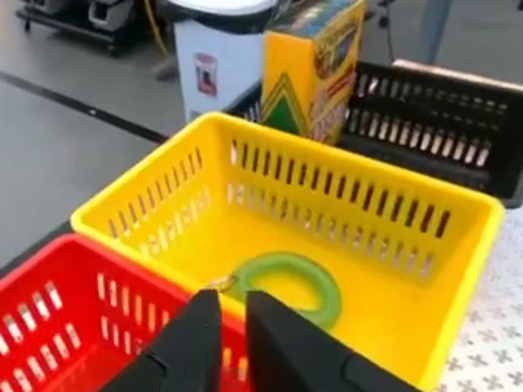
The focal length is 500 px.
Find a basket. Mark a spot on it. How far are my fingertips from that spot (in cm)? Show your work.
Where the fingertips would meet: at (235, 317), depth ≈ 11.0 cm
Basket: at (241, 193), depth ≈ 28.9 cm
Forward = object depth - fingertip depth = 28.9 - 11.0 = 17.9 cm
Right of the fingertips ≈ 2.0 cm
Down from the fingertips ≈ -4.0 cm
Total distance = √(forward² + right² + down²) = √(17.9² + 2.0² + (-4.0)²) = 18.5 cm
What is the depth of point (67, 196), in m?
1.897
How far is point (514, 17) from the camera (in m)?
2.609
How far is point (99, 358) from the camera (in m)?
0.229
